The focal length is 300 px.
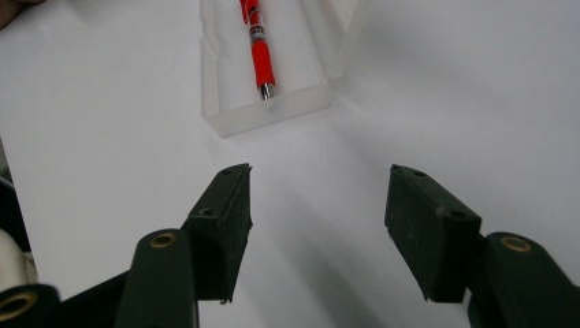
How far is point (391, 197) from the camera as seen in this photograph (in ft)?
0.32

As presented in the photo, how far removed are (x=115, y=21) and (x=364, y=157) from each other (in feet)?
0.91

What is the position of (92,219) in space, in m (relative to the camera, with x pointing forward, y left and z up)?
(0.171, 0.114, -0.032)

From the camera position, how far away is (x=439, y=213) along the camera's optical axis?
0.07 metres

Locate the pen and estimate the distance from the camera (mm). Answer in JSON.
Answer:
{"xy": [256, 47], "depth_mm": 194}

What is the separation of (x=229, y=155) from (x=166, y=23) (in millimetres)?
163

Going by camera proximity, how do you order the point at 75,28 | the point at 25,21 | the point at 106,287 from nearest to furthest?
the point at 106,287
the point at 75,28
the point at 25,21

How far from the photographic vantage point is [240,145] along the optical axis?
173 millimetres

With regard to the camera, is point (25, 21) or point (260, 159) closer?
point (260, 159)

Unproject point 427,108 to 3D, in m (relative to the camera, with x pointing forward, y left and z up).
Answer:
(0.156, -0.073, 0.029)

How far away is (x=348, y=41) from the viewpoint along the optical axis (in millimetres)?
143

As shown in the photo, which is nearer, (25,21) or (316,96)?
(316,96)

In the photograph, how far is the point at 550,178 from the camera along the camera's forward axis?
4.95 inches

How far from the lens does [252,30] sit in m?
0.20

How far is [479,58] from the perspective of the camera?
16.5cm

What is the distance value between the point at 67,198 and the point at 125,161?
41 mm

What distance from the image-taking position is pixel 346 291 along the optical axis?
12.2 centimetres

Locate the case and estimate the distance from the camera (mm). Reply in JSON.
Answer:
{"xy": [274, 103], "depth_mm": 161}

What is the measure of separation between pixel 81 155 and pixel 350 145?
17.9cm
